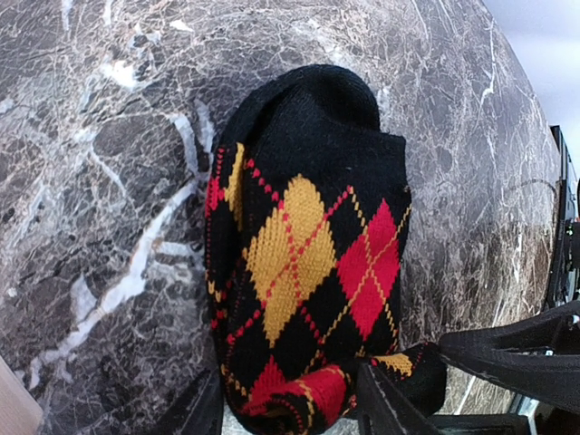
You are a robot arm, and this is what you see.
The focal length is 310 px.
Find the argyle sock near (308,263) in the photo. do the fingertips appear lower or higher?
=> lower
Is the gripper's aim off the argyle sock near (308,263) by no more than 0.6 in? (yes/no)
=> no
